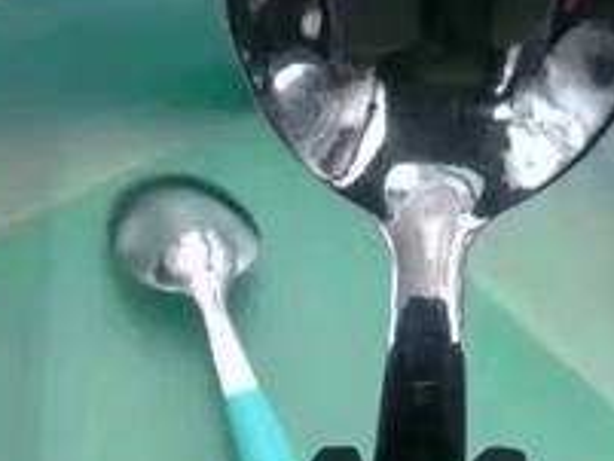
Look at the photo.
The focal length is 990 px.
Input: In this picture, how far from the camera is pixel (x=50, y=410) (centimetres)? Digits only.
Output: 23.5
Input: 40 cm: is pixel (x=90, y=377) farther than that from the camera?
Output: Nope
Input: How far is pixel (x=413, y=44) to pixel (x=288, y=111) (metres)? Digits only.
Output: 0.016
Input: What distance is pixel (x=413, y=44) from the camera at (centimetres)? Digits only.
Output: 10.9
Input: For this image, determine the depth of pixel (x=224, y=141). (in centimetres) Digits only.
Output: 30.3
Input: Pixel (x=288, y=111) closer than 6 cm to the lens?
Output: Nope
